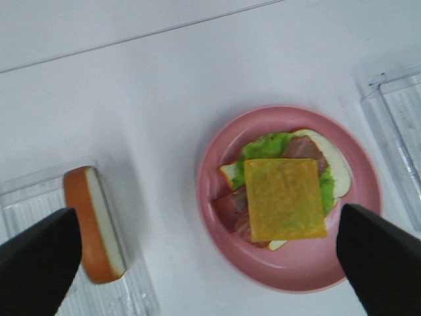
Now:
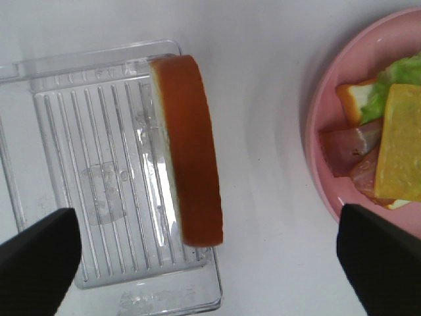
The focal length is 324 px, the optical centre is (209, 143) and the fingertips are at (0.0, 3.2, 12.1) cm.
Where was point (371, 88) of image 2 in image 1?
[235, 165]
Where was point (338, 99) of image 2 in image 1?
[221, 176]
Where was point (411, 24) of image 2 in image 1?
[256, 120]
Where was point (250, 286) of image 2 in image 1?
out of view
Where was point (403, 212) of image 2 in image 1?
[283, 250]
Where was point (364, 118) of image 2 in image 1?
[235, 186]
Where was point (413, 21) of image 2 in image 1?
[256, 118]
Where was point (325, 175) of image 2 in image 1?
[221, 233]
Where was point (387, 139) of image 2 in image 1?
[251, 198]
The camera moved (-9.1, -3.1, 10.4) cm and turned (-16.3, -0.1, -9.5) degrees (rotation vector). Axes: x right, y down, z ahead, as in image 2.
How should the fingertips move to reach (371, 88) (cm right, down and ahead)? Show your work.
In image 1: (235, 165)
Lens distortion: small
Corrected for the turn = (235, 165) rotated by (16.3, 0.1, 9.5) degrees = (240, 76)
Parallax in x = 240 - 371 = -131 px
Pixels from centre = 240 - 209 = 31 px
Depth = (focal length * move right - pixels from centre * move ahead) / parallax = (324 * (-9.1) - 31 * 10.4) / (-131) = (-2948.4 - 322.4) / (-131) = -3270.8 / (-131) = 25.0 cm
Right of the camera = (x - centre x) * depth / focal length = (371 - 209) * 25.0 / 324 = 12.5 cm
Down from the camera = (y - centre y) * depth / focal length = (88 - 143) * 25.0 / 324 = -4.2 cm
From the fingertips = (right, down, depth) - fingertips = (12.5, -4.2, 25.0) - (0.0, 3.2, 12.1) = (12.5, -7.4, 12.9) cm
Is that point where the fingertips would close? no
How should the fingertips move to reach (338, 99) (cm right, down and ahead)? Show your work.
In image 1: (221, 176)
Lens distortion: small
Corrected for the turn = (221, 176) rotated by (16.3, 0.1, 9.5) degrees = (224, 85)
Parallax in x = 224 - 338 = -114 px
Pixels from centre = 224 - 209 = 15 px
Depth = (focal length * move right - pixels from centre * move ahead) / parallax = (324 * (-9.1) - 15 * 10.4) / (-114) = (-2948.4 - 156) / (-114) = -3104.4 / (-114) = 27.2 cm
Right of the camera = (x - centre x) * depth / focal length = (338 - 209) * 27.2 / 324 = 10.8 cm
Down from the camera = (y - centre y) * depth / focal length = (99 - 143) * 27.2 / 324 = -3.7 cm
From the fingertips = (right, down, depth) - fingertips = (10.8, -3.7, 27.2) - (0.0, 3.2, 12.1) = (10.8, -6.9, 15.1) cm
Is that point where the fingertips would close? no
